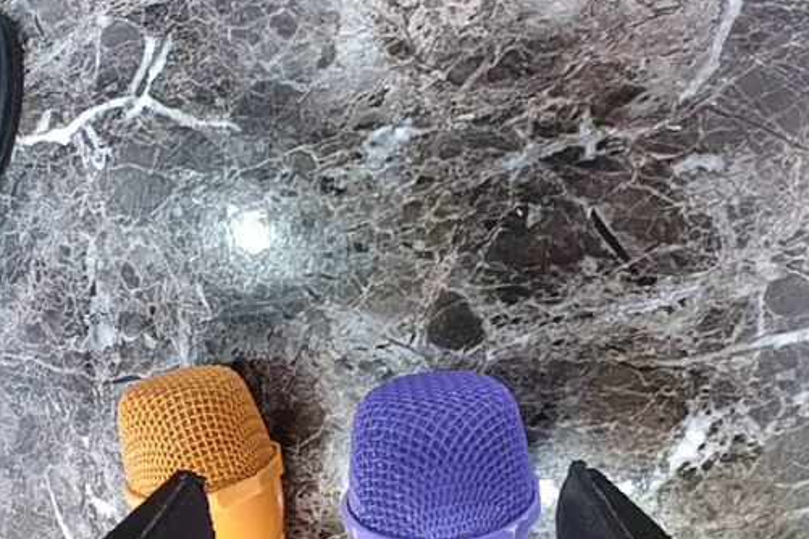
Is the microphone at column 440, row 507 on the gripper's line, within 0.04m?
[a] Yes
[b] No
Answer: a
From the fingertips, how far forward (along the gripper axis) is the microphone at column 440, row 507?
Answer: 0.8cm
